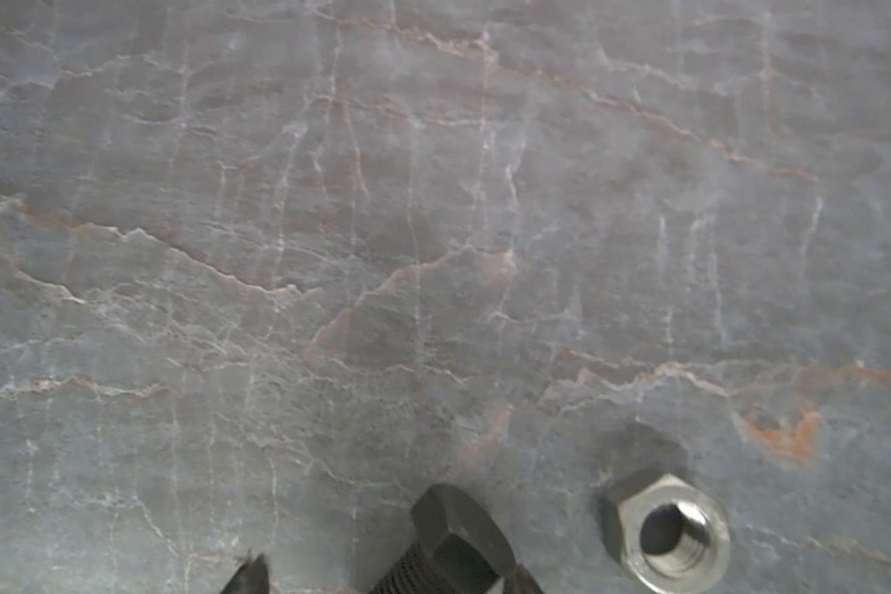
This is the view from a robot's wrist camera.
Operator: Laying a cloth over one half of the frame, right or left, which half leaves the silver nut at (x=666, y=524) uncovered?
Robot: left
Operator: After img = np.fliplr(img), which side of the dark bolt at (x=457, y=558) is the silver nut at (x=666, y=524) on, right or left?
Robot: left
